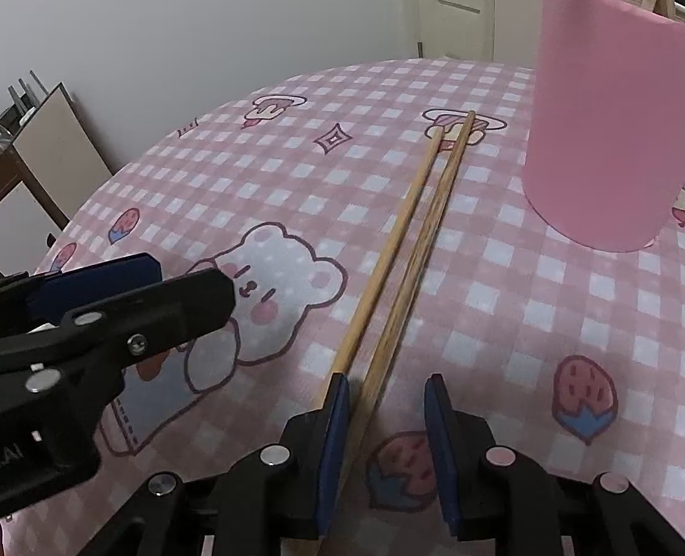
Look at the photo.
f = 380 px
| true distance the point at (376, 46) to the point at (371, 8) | 18.7 cm |
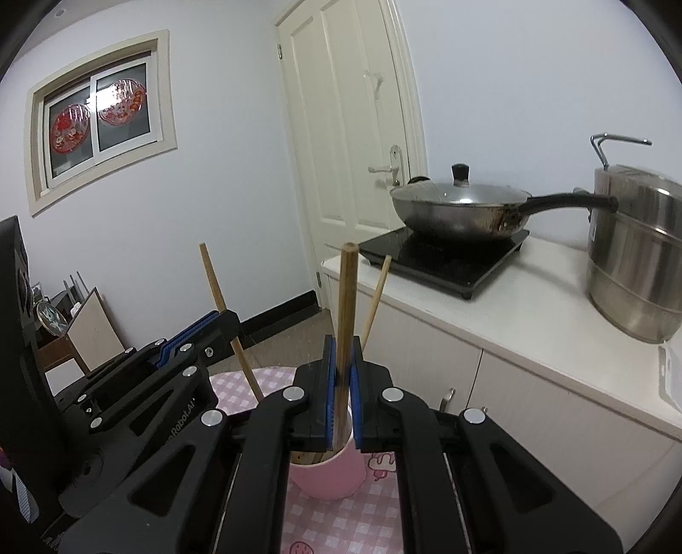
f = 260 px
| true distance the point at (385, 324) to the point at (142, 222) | 140.2 cm |
